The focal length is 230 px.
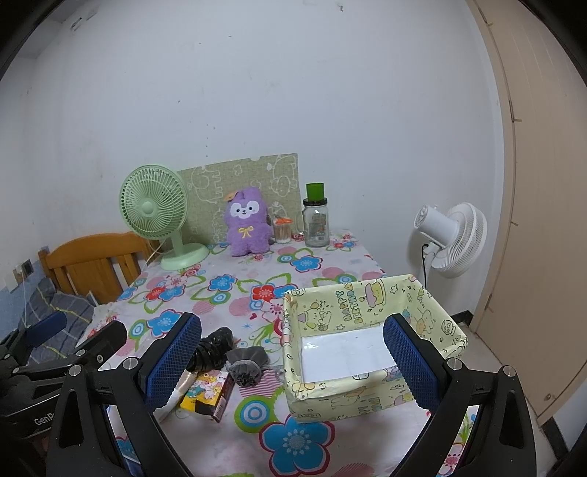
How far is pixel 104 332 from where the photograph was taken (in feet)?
0.33

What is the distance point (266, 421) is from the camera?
0.715ft

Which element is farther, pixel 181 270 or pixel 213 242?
pixel 213 242

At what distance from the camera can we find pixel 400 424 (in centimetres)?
18.4

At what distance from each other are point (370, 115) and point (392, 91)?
149 millimetres

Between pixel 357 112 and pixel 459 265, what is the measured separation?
623 mm

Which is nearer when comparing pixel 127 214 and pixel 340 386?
pixel 340 386

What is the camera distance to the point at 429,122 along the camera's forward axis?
0.67 metres

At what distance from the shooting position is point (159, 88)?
0.55m

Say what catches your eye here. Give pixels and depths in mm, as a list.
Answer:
- pale yellow cartoon-printed paper box (371, 315): 321 mm
- white floor fan (451, 235): 641 mm

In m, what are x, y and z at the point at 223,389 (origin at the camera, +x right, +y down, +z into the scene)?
(-0.088, 0.178, 0.244)

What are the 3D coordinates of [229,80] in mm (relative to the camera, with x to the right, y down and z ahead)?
(-208, -574, 580)

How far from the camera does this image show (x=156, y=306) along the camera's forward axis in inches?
17.91

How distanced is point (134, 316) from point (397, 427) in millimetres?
545

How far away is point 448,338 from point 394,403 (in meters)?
0.10

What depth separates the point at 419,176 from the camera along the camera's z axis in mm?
753

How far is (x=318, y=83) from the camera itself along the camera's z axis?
607 millimetres

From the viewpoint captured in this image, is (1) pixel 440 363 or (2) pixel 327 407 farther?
(2) pixel 327 407
